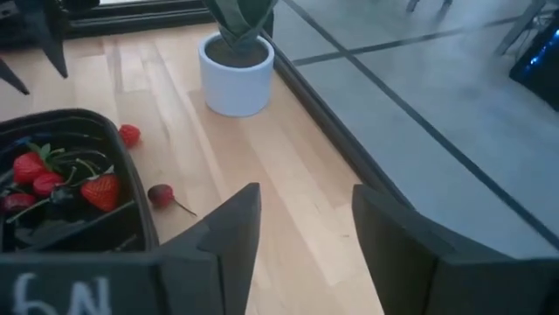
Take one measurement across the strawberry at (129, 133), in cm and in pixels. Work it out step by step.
Physical size: about 2.6 cm
Endpoints: (125, 124), (135, 143)
Apparent size = sqrt((135 - 125)^2 + (143 - 124)^2) = 21 px
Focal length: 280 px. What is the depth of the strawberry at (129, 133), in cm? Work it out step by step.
Distance from the camera = focal length * physical size / apparent size = 280 * 2.6 / 21 = 34.7 cm
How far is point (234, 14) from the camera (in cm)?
29.1
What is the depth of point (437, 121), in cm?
176.4
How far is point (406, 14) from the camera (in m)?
2.744
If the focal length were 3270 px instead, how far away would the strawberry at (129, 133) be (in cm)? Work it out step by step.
Distance from the camera = focal length * physical size / apparent size = 3270 * 2.6 / 21 = 404.9 cm
